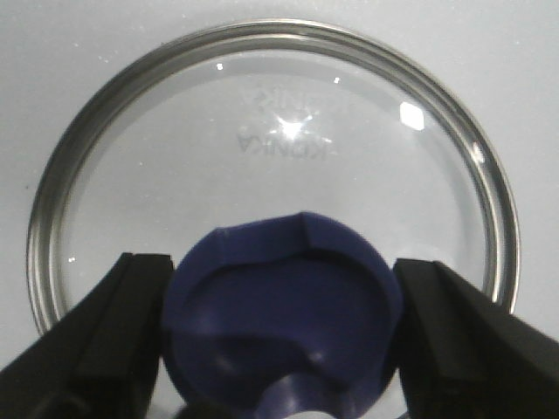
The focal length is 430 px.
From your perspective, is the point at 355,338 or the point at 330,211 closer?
the point at 355,338

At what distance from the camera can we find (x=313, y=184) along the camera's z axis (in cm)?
15.9

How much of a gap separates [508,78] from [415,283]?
3.82 inches

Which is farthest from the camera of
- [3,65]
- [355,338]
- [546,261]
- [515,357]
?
[546,261]

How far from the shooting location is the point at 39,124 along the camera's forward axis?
14.9 centimetres

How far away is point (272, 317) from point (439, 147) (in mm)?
98

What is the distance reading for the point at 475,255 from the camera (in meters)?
0.17

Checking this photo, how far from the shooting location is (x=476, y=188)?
16.1cm

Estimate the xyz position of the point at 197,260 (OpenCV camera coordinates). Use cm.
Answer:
(-1.8, 1.5, 9.4)

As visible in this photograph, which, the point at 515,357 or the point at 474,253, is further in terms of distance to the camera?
the point at 474,253

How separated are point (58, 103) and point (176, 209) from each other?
0.05 m

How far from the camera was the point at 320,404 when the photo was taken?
0.09 metres

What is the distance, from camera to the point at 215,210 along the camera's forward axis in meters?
0.16

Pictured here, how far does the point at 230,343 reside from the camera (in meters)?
0.10

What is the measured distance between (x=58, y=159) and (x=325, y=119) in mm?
93

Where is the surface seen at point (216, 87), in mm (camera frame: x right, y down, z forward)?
(-22, -37, 152)

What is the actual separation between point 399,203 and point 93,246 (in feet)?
0.37

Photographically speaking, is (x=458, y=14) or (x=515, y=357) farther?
(x=458, y=14)

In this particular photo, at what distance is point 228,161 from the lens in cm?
15.5

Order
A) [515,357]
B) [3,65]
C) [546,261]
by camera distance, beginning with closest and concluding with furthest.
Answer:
[515,357]
[3,65]
[546,261]

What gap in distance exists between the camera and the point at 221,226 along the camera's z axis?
0.520ft

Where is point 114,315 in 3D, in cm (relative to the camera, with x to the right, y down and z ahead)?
(-3.3, 2.5, 8.7)

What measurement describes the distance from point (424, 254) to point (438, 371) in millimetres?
90
